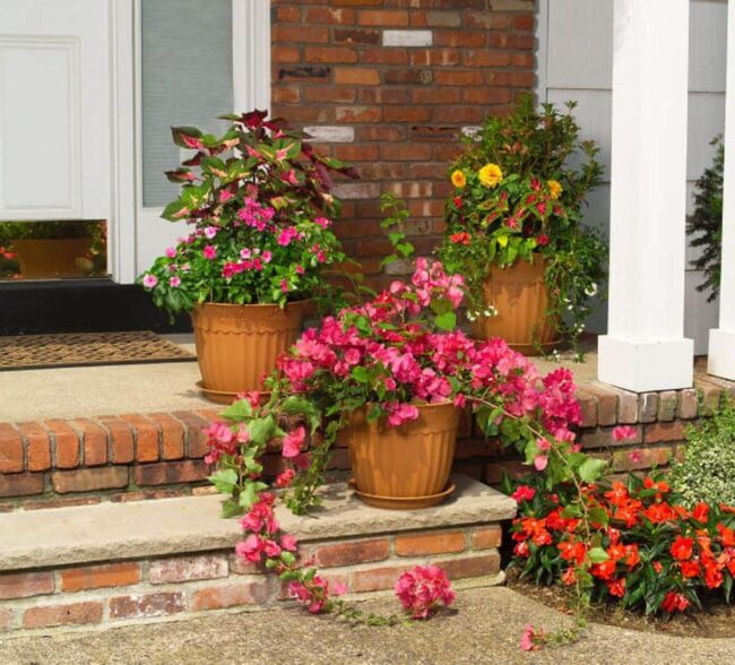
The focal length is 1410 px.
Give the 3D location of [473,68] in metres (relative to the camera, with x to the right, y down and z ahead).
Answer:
(0.43, -1.07, 5.69)

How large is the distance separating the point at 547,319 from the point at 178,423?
173cm

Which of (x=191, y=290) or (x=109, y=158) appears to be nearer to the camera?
(x=191, y=290)

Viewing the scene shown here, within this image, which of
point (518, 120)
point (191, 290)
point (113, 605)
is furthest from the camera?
point (518, 120)

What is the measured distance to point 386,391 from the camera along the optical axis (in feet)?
12.5

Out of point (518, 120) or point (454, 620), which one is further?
point (518, 120)

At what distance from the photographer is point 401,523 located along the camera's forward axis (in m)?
3.88

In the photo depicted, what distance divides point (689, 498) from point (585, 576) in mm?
857

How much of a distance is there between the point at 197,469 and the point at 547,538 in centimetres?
102

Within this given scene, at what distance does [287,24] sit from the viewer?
17.7 feet

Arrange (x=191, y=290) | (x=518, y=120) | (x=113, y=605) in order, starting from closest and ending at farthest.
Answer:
(x=113, y=605) < (x=191, y=290) < (x=518, y=120)

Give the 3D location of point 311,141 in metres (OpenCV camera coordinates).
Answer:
(-0.22, -0.75, 5.52)

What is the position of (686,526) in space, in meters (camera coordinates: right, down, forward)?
(0.91, 0.55, 3.99)

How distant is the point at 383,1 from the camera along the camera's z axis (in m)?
5.52

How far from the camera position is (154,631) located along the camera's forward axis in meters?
3.59

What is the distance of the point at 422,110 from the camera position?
18.5 feet

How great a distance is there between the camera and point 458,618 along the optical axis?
375cm

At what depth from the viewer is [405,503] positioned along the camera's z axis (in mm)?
3932

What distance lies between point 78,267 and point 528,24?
2.09 metres

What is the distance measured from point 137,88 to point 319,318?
1167mm

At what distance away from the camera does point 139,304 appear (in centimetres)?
567

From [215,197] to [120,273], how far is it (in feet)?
4.06

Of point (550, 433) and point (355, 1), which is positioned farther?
point (355, 1)
